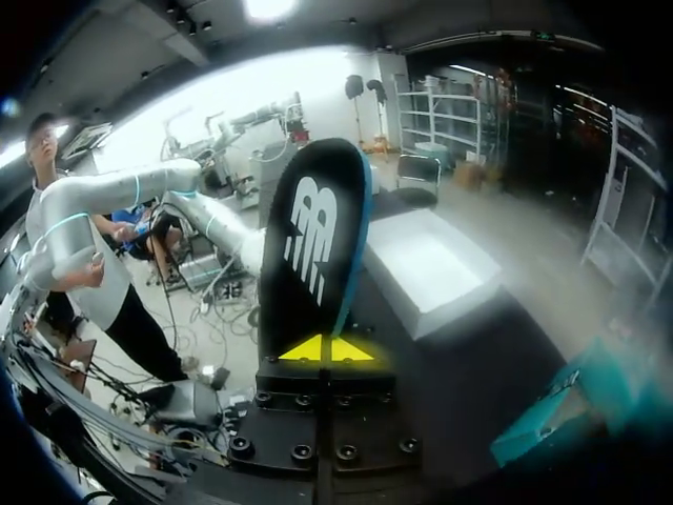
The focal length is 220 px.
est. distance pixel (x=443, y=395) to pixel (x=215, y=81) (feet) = 16.1
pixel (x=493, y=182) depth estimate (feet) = 8.5
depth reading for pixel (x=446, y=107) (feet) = 9.5
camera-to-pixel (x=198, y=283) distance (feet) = 6.0
